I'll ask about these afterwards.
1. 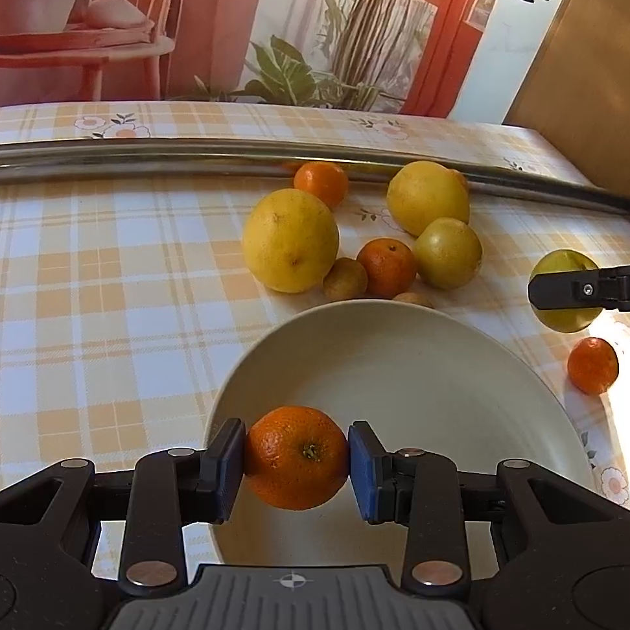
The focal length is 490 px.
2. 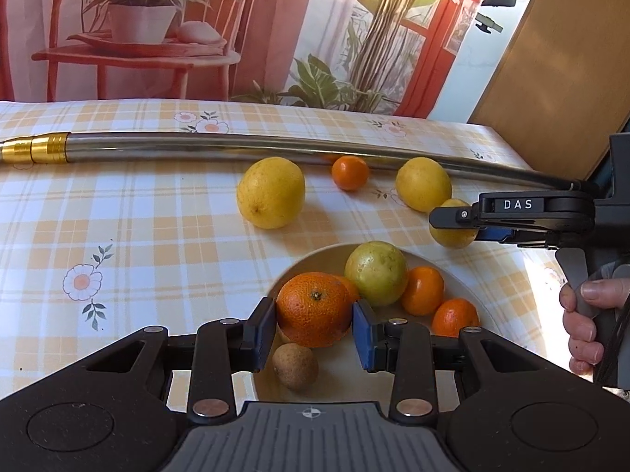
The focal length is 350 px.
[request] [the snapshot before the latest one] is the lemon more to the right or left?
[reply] right
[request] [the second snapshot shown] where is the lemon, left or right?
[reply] right
